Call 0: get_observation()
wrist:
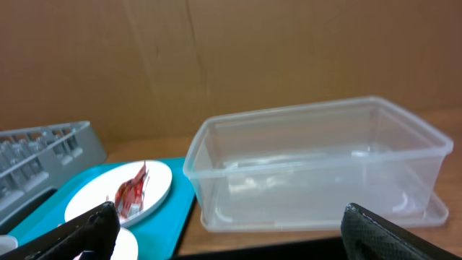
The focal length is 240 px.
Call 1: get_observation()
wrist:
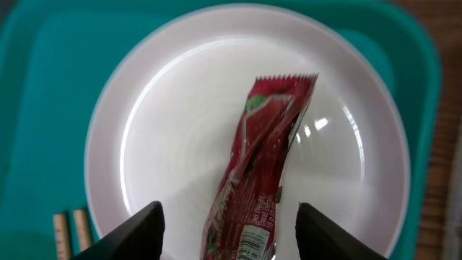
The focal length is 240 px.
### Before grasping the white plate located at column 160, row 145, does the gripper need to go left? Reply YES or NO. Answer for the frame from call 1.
YES

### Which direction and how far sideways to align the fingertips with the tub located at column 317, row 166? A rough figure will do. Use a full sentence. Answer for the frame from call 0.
Measured sideways from the fingers, the position of the tub located at column 317, row 166 is 10 centimetres right.

